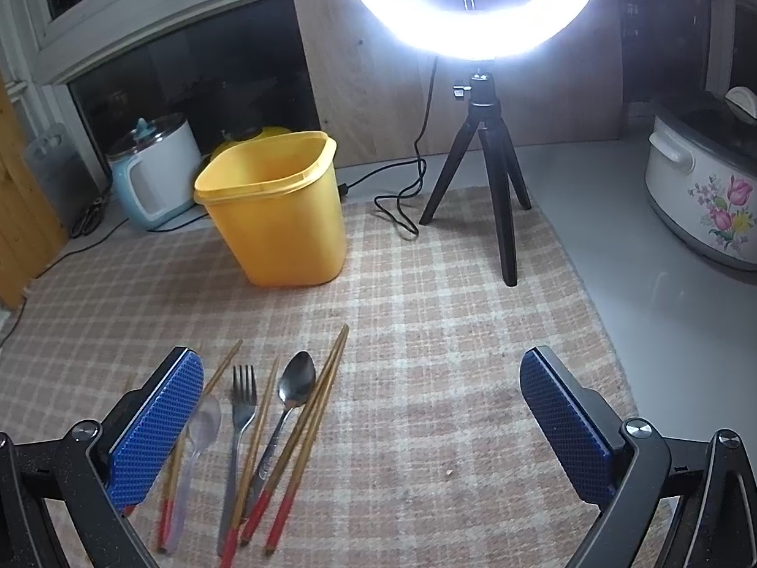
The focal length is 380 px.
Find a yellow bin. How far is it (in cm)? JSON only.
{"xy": [269, 193], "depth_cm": 32.9}
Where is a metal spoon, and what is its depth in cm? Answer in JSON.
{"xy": [296, 384], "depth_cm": 31.6}
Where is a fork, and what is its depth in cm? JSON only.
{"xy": [245, 389], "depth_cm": 32.2}
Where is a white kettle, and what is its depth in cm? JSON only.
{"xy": [156, 159], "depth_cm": 55.4}
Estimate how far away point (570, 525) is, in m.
0.176
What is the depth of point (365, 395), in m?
0.304
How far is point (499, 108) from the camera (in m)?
0.335
